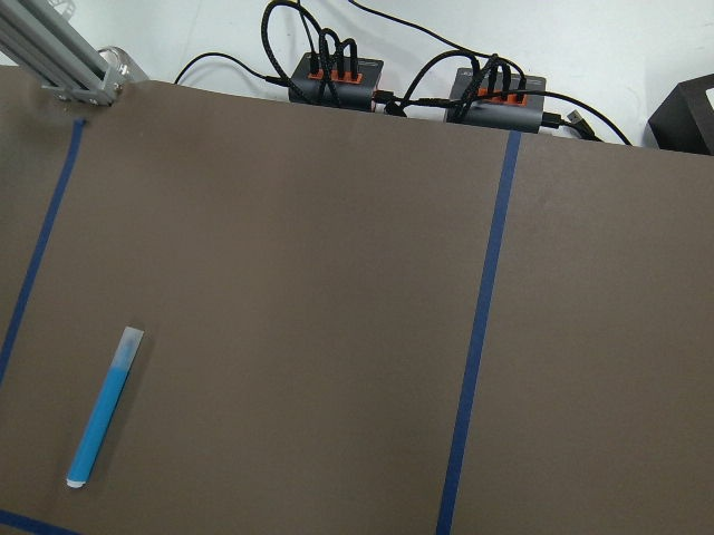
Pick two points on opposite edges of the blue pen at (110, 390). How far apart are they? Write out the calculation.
Real size ~ 13.2 cm
Edges: (73, 487), (134, 329)
Size in pixels = sqrt((134 - 73)**2 + (487 - 329)**2) = 169 px
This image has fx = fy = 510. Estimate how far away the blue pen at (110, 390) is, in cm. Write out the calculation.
Depth = focal length * real size / size in pixels = 510 * 13.2 / 169 = 39.8 cm
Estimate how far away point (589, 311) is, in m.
0.401
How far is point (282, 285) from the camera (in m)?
0.437
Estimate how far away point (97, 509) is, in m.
0.414
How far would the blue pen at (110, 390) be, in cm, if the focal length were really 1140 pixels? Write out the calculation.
Depth = focal length * real size / size in pixels = 1140 * 13.2 / 169 = 89.0 cm
